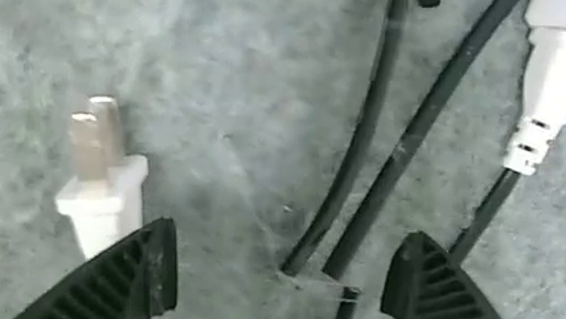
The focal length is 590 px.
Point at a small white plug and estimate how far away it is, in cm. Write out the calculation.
Position in the image: (102, 197)
Opposite edges: (55, 197), (135, 154)
Size in pixels = sqrt((135 - 55)^2 + (197 - 154)^2) = 91 px
True size ≈ 2.1 cm
Depth = focal length * true size / size in pixels = 590 * 2.1 / 91 = 13.6 cm
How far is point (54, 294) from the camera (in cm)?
10.0
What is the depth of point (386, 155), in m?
0.171
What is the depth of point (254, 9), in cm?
14.7
